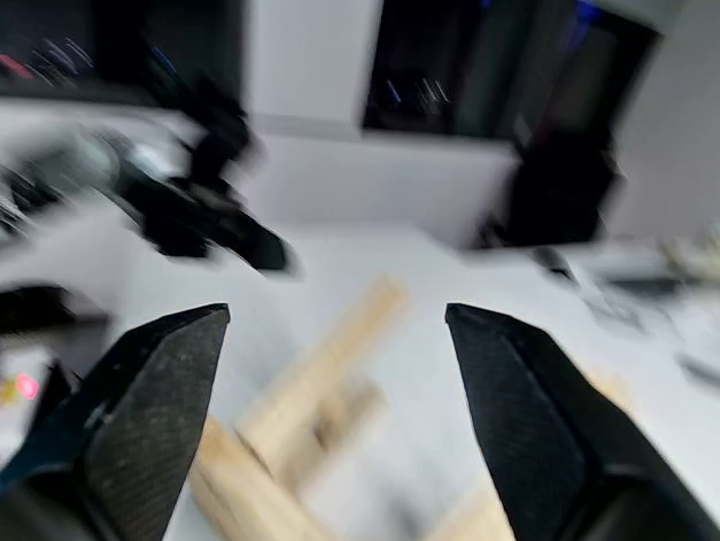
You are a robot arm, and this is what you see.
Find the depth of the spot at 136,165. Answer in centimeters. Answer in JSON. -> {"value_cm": 27.9}
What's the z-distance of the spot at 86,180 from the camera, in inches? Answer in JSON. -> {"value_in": 10.9}
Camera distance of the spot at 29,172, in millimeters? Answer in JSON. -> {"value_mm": 269}
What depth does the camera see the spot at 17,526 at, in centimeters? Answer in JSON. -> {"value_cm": 3.8}
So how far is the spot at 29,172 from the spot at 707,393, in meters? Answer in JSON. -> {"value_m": 0.816}
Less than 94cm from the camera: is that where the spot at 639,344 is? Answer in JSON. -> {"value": true}
